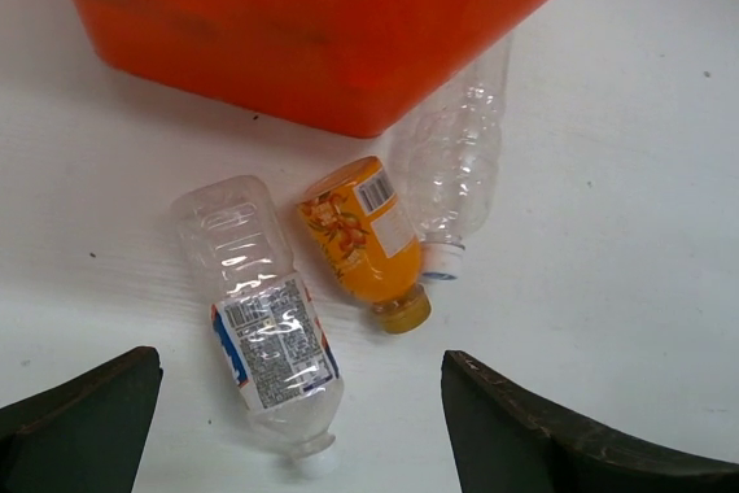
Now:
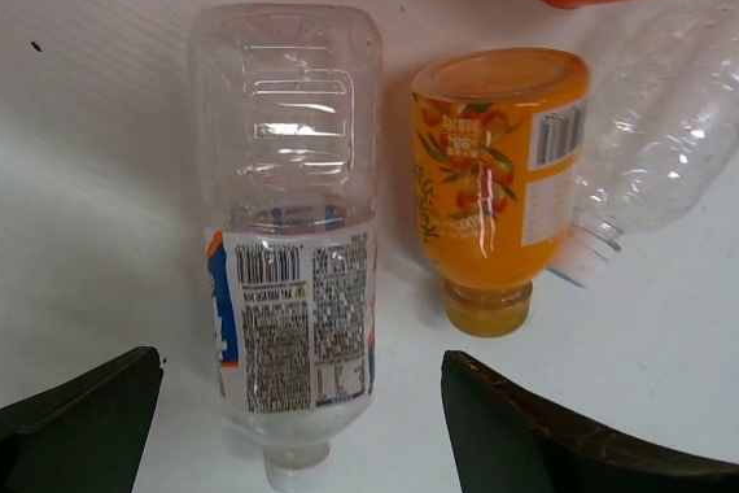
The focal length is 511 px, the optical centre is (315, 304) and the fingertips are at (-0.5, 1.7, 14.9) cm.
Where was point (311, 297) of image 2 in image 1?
[275, 324]
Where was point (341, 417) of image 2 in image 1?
[325, 398]
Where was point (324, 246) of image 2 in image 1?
[271, 292]
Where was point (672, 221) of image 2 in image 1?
[484, 220]
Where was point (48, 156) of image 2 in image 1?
[111, 312]
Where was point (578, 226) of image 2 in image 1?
[431, 241]
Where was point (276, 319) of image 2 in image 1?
[260, 342]
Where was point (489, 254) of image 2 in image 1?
[380, 275]
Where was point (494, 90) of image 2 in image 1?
[331, 185]
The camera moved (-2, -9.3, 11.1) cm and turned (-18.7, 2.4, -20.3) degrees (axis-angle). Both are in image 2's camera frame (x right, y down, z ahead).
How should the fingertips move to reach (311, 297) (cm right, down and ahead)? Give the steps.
Match in image 1: (275, 324)
Lens distortion: small
Without the rotation = (275, 324) rotated by (18.7, -2.4, 20.3) degrees = (277, 136)
Shift in y = 136 - 297 = -161 px
Pixels from centre = 136 - 304 = -168 px
Depth = (focal length · move down - pixels from centre · move ahead) / shift = (511 · (-9.3) - (-168) · 11.1) / (-161) = (-4752.3 - (-1864.8)) / (-161) = -2887.5 / (-161) = 17.9 cm
Right of the camera = (x - centre x) · depth / focal length = (311 - 315) · 17.9 / 511 = -0.1 cm
Down from the camera = (y - centre y) · depth / focal length = (297 - 304) · 17.9 / 511 = -0.2 cm
Offset = (right, down, depth) - fingertips = (-0.1, -0.2, 17.9) - (-0.5, 1.7, 14.9) = (0.4, -1.9, 3.0) cm
If I closed now, would that point be between the fingertips? no
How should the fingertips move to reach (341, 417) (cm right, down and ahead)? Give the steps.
Match in image 1: (325, 398)
Lens distortion: small
Without the rotation = (325, 398) rotated by (18.7, -2.4, 20.3) degrees = (300, 227)
Shift in y = 227 - 417 = -190 px
Pixels from centre = 227 - 304 = -77 px
Depth = (focal length · move down - pixels from centre · move ahead) / shift = (511 · (-9.3) - (-77) · 11.1) / (-190) = (-4752.3 - (-854.7)) / (-190) = -3897.6 / (-190) = 20.5 cm
Right of the camera = (x - centre x) · depth / focal length = (341 - 315) · 20.5 / 511 = 1.0 cm
Down from the camera = (y - centre y) · depth / focal length = (417 - 304) · 20.5 / 511 = 4.5 cm
Offset = (right, down, depth) - fingertips = (1.0, 4.5, 20.5) - (-0.5, 1.7, 14.9) = (1.5, 2.8, 5.6) cm
If I closed now, would that point be between the fingertips? no
